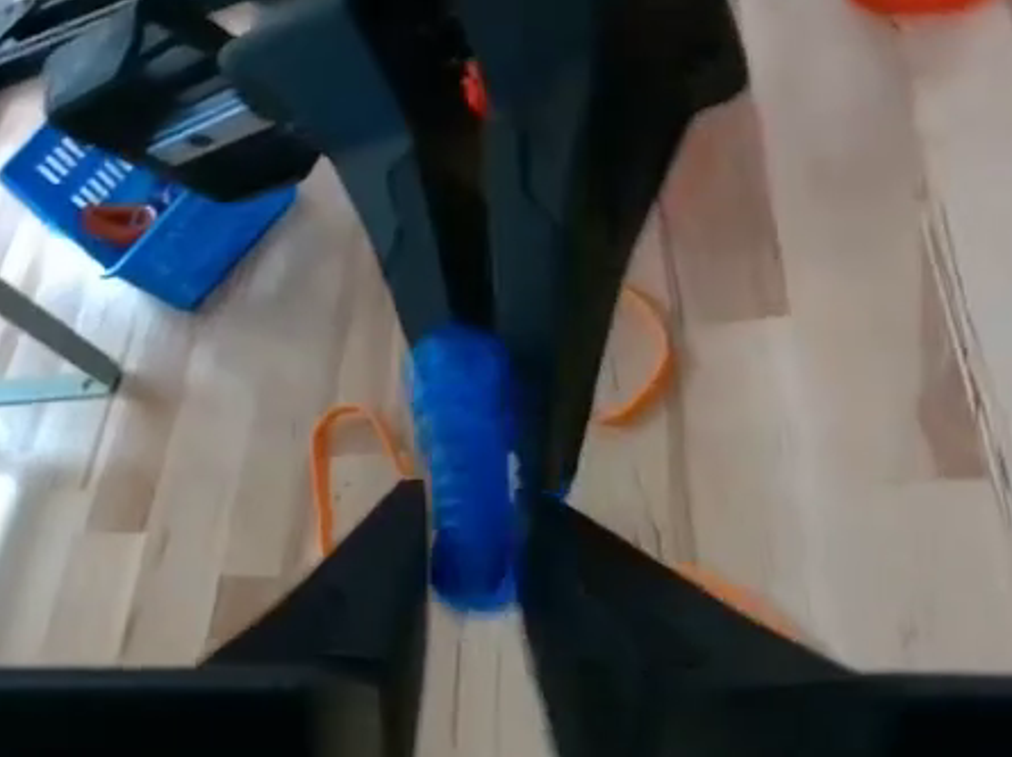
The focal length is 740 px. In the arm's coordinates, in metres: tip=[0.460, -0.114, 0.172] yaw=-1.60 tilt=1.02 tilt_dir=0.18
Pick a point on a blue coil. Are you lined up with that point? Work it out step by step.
Blue coil: pixel (458, 358)
Spot straight below the gripper: (468, 527)
Offset right in the image ≈ 0.005 m
Offset up in the image ≈ 0.015 m
Image right, in the arm's axes = (cos(yaw), sin(yaw)) = (cos(-1.60), sin(-1.60)) = (-0.029, -1.000)
Image up, in the arm's axes = (-sin(yaw), cos(yaw)) = (1.000, -0.029)
Move = offset right * image right + offset up * image up = 0.005 * (-0.029, -1.000) + 0.015 * (1.000, -0.029) = (0.015, -0.005) m
New position = tip + move = (0.460, -0.114) + (0.015, -0.005) = (0.475, -0.119) m
Length of the move = sqrt(0.015^2 + (-0.005)^2) = 0.016 m
Lined up (within 0.02 m)? 0.016 < 0.02, so yes
